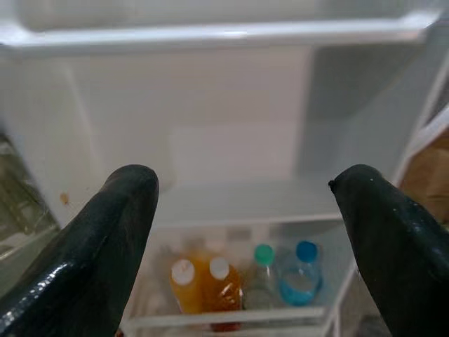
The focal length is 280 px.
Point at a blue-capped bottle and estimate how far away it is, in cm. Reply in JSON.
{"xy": [302, 272], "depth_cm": 42.4}
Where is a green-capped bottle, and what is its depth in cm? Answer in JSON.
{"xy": [263, 262], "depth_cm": 42.9}
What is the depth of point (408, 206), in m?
0.07
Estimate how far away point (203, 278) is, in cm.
46.4
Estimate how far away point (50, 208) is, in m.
0.25
